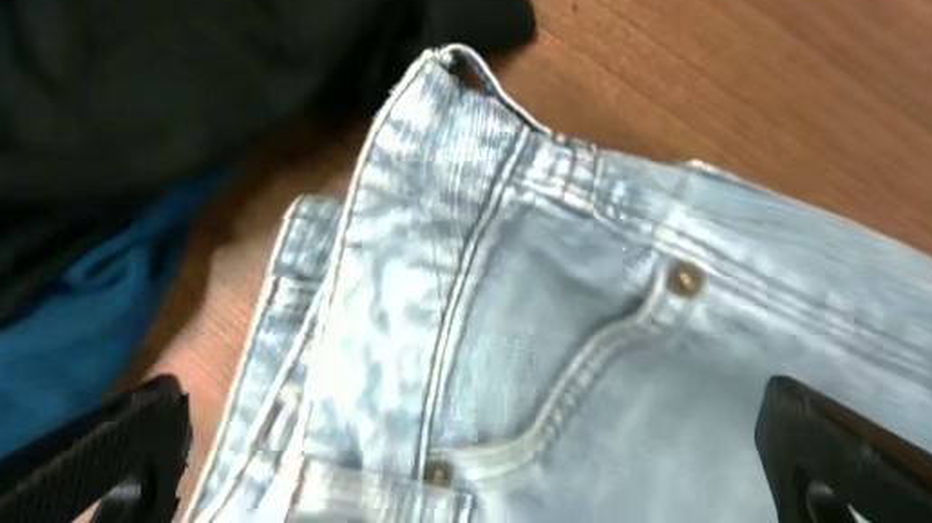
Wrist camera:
### If something struck the royal-blue garment at (x=9, y=384) on its left as seen in the photo, would the royal-blue garment at (x=9, y=384) move toward the middle or the edge of the frame?
1. the middle
2. the edge
1. the middle

### If this photo were flipped left-to-right, on which side would the black garment at (x=145, y=8) appear, left or right?
1. left
2. right
2. right

